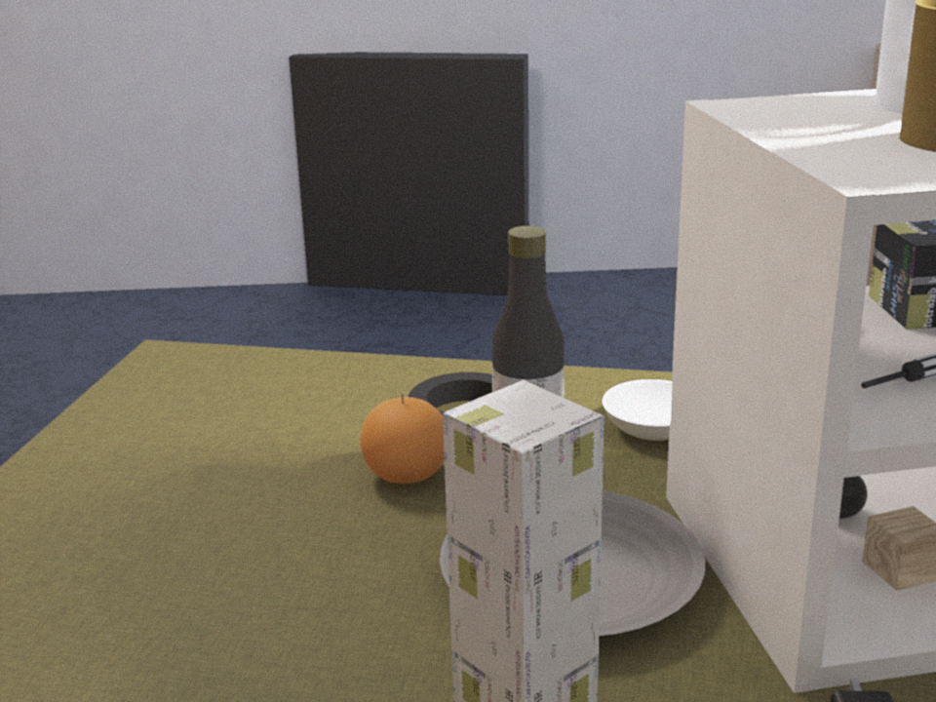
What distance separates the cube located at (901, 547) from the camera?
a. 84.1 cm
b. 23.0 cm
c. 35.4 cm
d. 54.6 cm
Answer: a.
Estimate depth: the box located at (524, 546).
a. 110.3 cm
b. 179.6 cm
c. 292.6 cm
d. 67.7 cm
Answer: d.
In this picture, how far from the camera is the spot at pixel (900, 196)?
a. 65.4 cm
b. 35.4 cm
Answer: a.
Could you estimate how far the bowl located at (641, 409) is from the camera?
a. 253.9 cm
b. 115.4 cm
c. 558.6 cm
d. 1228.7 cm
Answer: b.
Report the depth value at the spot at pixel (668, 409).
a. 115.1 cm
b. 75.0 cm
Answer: a.
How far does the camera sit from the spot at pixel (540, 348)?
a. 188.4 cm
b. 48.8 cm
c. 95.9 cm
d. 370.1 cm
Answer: c.
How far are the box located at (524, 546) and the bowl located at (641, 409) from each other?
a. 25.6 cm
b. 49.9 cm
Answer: b.
